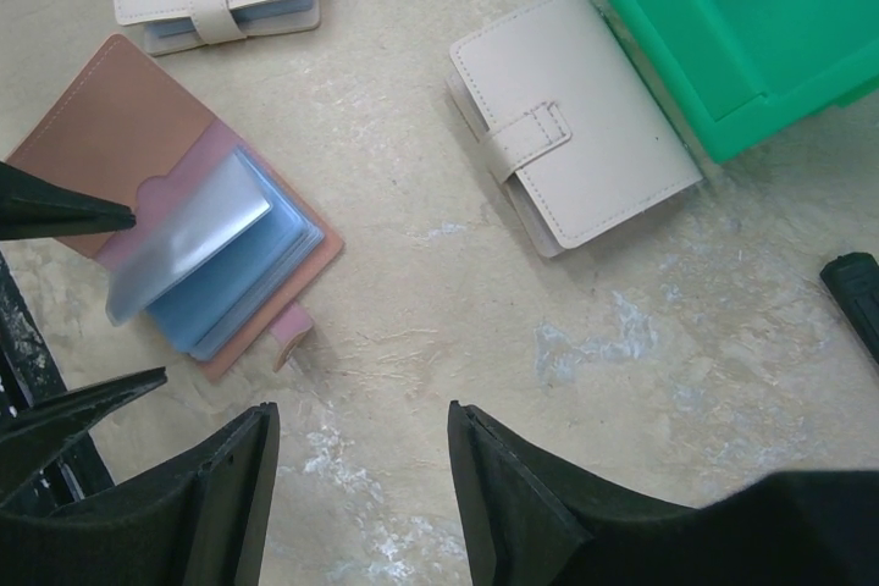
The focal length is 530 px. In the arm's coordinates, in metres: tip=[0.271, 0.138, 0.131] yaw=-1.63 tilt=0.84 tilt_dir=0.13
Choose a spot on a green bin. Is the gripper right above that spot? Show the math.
Green bin: pixel (773, 61)
Where the gripper would land: (414, 389)
Offset right in the picture ≈ 0.147 m
Offset up in the picture ≈ 0.132 m
Picture right, in the arm's axes = (cos(yaw), sin(yaw)) = (cos(-1.63), sin(-1.63)) = (-0.059, -0.998)
Picture up, in the arm's axes = (-sin(yaw), cos(yaw)) = (0.998, -0.059)
Move = offset right × picture right + offset up × picture up = 0.147 × (-0.059, -0.998) + 0.132 × (0.998, -0.059) = (0.123, -0.154) m
Target = tip + move = (0.271, 0.138) + (0.123, -0.154) = (0.394, -0.016) m
Length of the move = √(0.123² + (-0.154)²) = 0.197 m
Lined up (within 0.02 m)? 0.197 ≥ 0.02, so no
